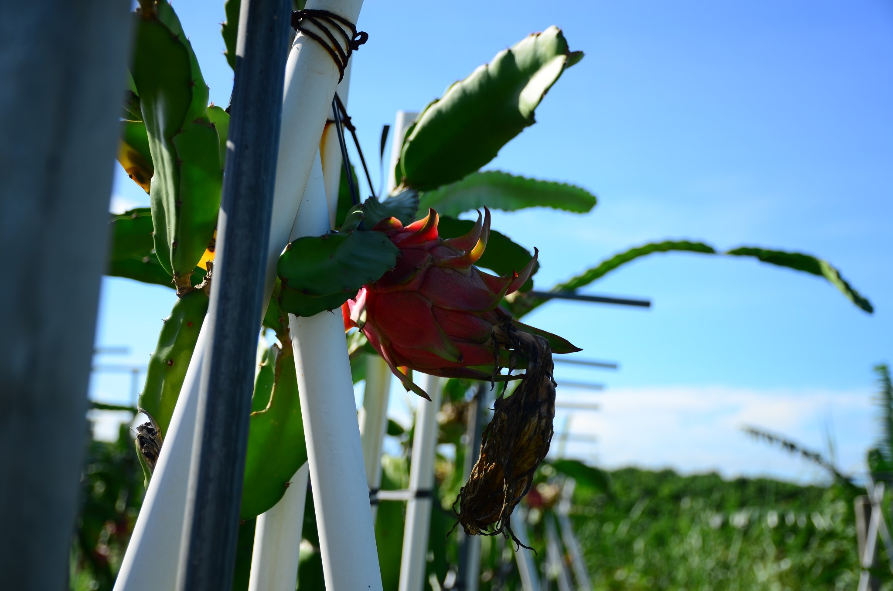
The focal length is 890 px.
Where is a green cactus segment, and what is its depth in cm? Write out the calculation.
Pixel: (482, 111)
Opposite edges: (403, 182), (564, 39)
Span in the image = √((564 - 403)² + (182 - 39)²) = 215 px
True span ≈ 17.8 cm
Distance = focal length × true span / span in the image = 890 × 17.8 / 215 = 73.7 cm
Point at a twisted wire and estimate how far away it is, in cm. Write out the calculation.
Pixel: (330, 39)
Opposite edges: (294, 11), (354, 50)
Span in the image = √((354 - 294)² + (50 - 11)²) = 72 px
True span ≈ 4.6 cm
Distance = focal length × true span / span in the image = 890 × 4.6 / 72 = 56.9 cm
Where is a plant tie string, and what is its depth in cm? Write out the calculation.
Pixel: (345, 154)
Opposite edges: (336, 92), (361, 226)
Span in the image = √((361 - 336)² + (226 - 92)²) = 136 px
True span ≈ 10.0 cm
Distance = focal length × true span / span in the image = 890 × 10.0 / 136 = 65.4 cm
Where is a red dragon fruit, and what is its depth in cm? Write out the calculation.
Pixel: (465, 344)
Opposite edges: (396, 219), (511, 532)
Span in the image = √((511 - 396)² + (532 - 219)²) = 333 px
True span ≈ 21.5 cm
Distance = focal length × true span / span in the image = 890 × 21.5 / 333 = 57.5 cm
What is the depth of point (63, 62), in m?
0.33
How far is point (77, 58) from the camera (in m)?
0.33
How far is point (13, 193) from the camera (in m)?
0.32
